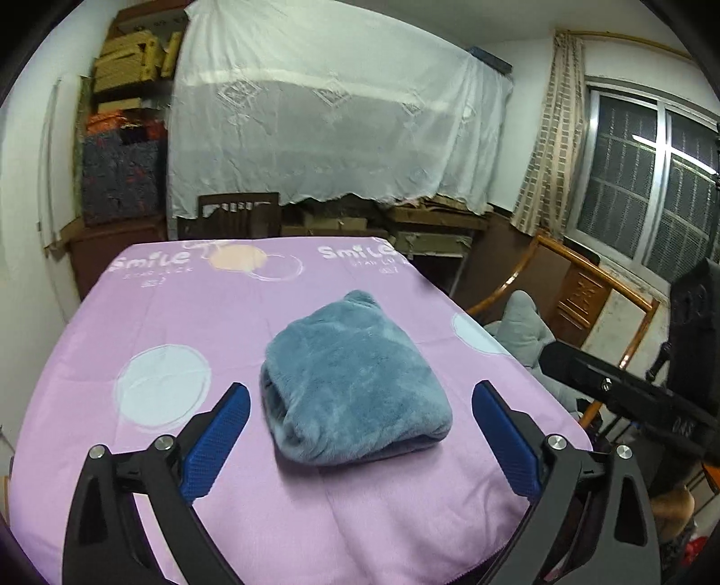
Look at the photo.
Of the folded blue-grey fleece garment located at <351, 382> and the spot at pixel <428, 234>, which one is farther from the camera?
1. the spot at pixel <428, 234>
2. the folded blue-grey fleece garment located at <351, 382>
1. the spot at pixel <428, 234>
Compare the depth of the pink printed cloth located at <180, 324> and the dark wooden chair located at <239, 216>; which is closer to the camera?
1. the pink printed cloth
2. the dark wooden chair
1. the pink printed cloth
Taking 1500 millimetres as the threshold, is the spot at pixel <370, 266> beyond it from the camera?
1. Yes
2. No
2. No
Which of the spot at pixel <194, 454> and the spot at pixel <278, 477> is at the front, depth-wise?
1. the spot at pixel <194, 454>
2. the spot at pixel <278, 477>
1. the spot at pixel <194, 454>
What is the true 3D distance from the pink printed cloth located at <180, 324> to the dark wooden chair located at <239, 216>?
1. 771 millimetres
2. 1291 millimetres
1. 771 millimetres
What's the depth to the spot at pixel <424, 501>?
1. 247 millimetres
2. 669 millimetres
3. 406 millimetres
1. 247 millimetres
Pick the nearer of the spot at pixel <524, 411> and the spot at pixel <363, 387>.
1. the spot at pixel <524, 411>
2. the spot at pixel <363, 387>
2. the spot at pixel <363, 387>
